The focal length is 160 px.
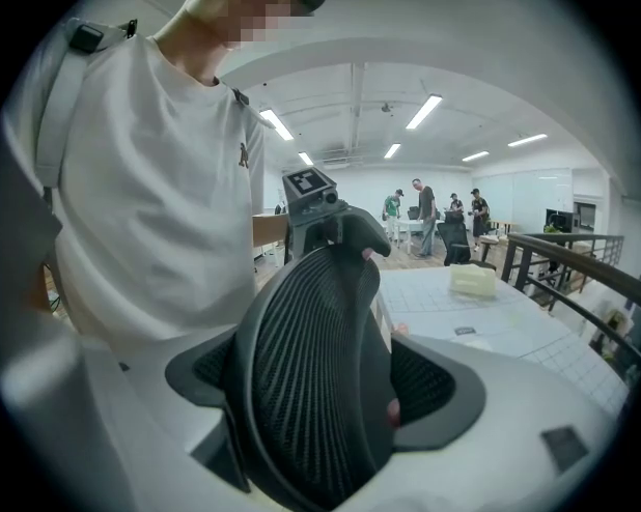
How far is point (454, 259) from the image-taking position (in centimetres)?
152.1

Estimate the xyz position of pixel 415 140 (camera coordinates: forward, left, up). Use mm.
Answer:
(4169, -3271, 3949)

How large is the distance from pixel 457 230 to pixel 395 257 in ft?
5.65

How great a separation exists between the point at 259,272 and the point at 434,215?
13.682 ft

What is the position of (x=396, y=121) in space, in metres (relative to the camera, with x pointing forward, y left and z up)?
(3.233, -2.090, 3.643)

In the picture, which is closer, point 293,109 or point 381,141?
point 293,109

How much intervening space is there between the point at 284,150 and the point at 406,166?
4288 mm

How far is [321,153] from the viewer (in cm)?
507.1

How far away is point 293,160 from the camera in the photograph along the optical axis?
5.31 m

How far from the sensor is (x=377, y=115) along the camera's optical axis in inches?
119.04

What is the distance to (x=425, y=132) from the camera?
353.8 centimetres

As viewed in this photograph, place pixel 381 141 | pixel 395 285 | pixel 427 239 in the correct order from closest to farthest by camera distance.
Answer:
pixel 395 285 → pixel 427 239 → pixel 381 141

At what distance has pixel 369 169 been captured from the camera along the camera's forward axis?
16.894 feet

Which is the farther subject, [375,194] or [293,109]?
[375,194]

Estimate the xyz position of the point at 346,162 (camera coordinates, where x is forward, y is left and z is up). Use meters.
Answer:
(5.069, -0.953, 3.349)

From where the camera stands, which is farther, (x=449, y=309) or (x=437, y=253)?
(x=437, y=253)

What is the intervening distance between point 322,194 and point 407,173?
6.32 meters

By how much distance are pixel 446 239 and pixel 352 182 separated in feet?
14.64

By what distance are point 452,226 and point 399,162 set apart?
4.49 metres

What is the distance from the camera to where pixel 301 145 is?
14.017 ft

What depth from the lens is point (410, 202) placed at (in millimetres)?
5090

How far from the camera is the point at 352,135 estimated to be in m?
3.76

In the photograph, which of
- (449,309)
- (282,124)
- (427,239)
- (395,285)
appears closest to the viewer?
(449,309)
